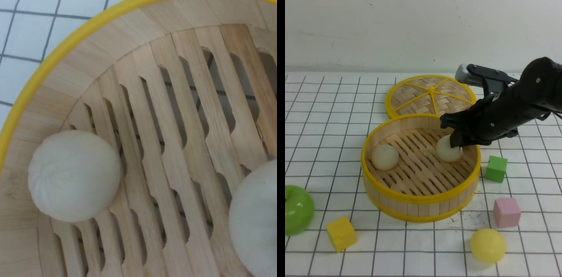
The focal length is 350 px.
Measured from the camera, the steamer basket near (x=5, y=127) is 21 centimetres away.
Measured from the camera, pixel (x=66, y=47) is 20 centimetres away.
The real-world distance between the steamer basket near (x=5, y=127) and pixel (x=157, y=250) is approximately 11 centimetres.
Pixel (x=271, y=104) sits 17 centimetres from the camera.
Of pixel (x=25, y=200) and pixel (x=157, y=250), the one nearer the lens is pixel (x=157, y=250).
